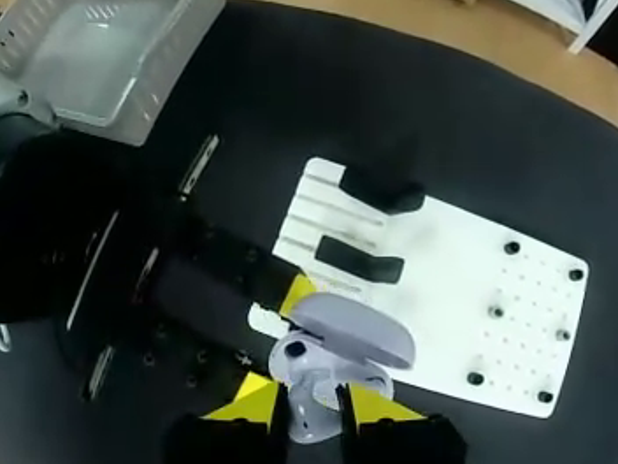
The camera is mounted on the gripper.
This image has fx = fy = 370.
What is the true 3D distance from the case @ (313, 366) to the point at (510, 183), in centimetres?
Roughly 28.8 cm
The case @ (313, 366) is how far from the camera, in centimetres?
Roughly 13.4 cm
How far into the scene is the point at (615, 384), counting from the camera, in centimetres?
Roughly 26.8 cm
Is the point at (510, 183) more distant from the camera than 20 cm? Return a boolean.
True
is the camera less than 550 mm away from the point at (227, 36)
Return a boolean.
True
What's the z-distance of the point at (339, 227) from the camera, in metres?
Roughly 0.312 m
